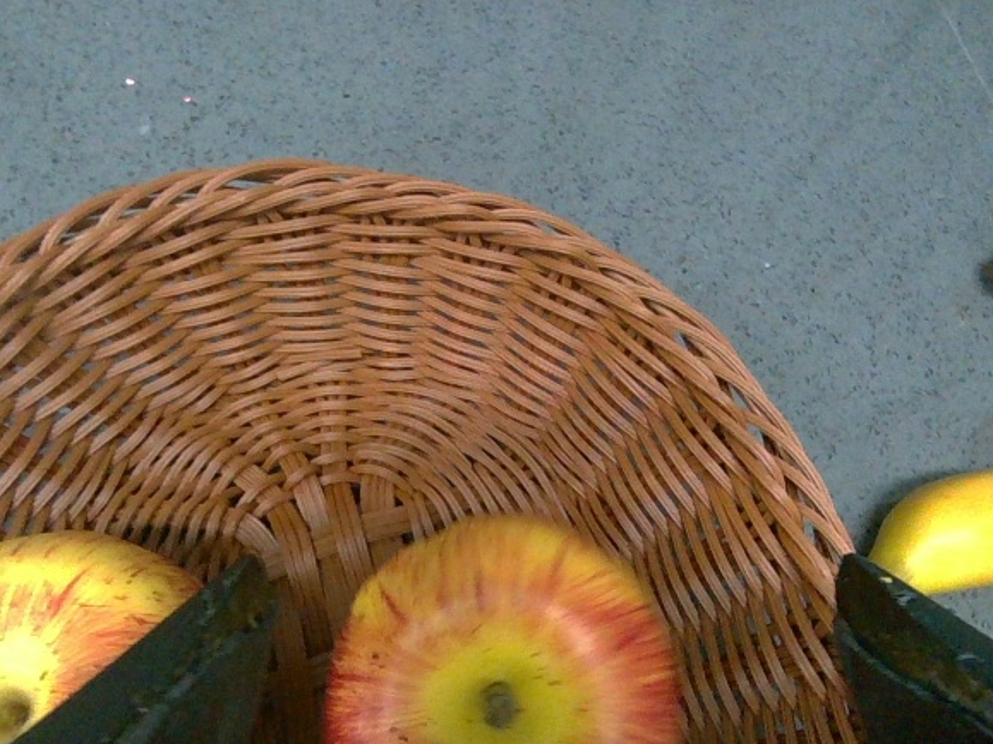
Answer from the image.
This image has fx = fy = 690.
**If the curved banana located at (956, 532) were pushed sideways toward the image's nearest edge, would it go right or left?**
Right

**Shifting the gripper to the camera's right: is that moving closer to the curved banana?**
Yes

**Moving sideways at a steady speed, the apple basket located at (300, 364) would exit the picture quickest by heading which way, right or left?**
Left

